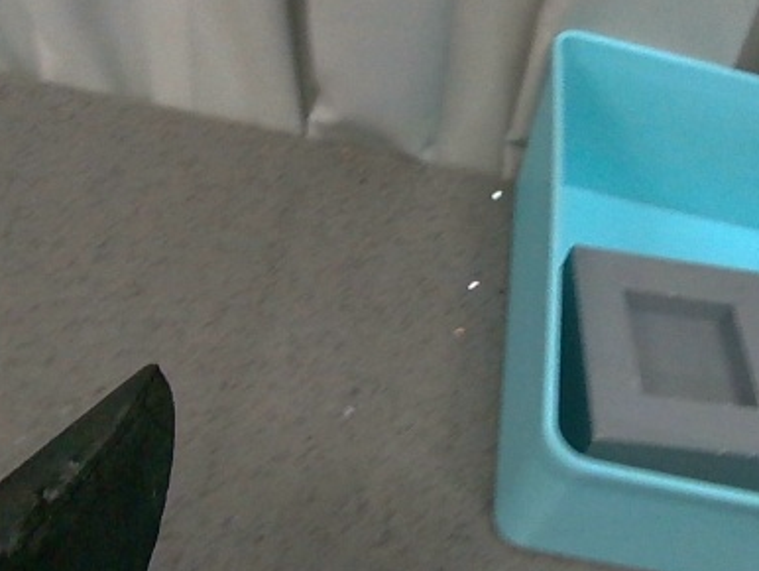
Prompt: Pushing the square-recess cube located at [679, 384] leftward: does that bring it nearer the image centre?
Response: yes

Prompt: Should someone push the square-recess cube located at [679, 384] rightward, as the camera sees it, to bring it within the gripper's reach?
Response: no

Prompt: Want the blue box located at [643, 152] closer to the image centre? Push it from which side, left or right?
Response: right

